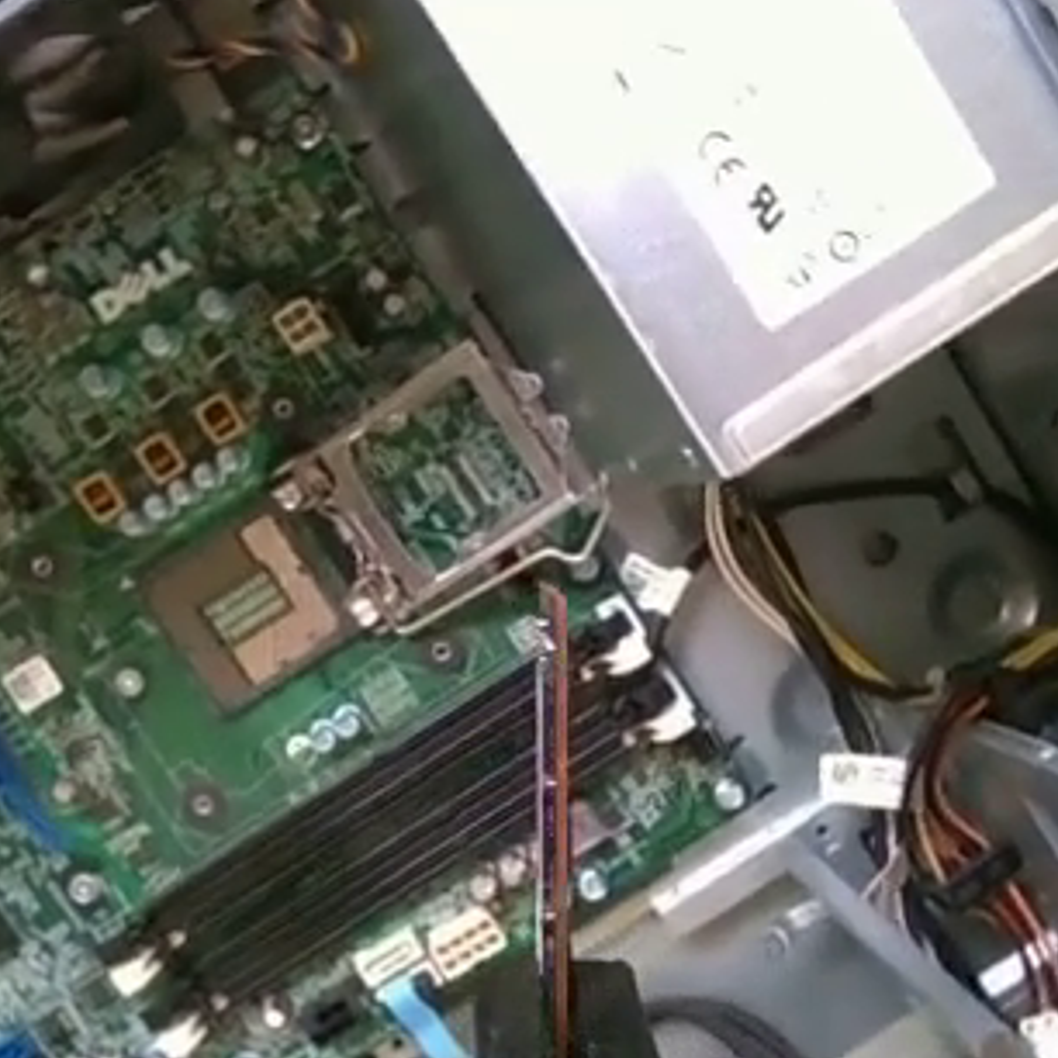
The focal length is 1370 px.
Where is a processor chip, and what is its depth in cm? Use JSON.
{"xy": [243, 606], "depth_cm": 35.8}
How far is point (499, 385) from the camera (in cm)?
33.0
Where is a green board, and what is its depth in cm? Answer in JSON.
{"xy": [53, 458], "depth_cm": 35.4}
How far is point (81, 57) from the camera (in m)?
0.237
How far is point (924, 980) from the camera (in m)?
0.259
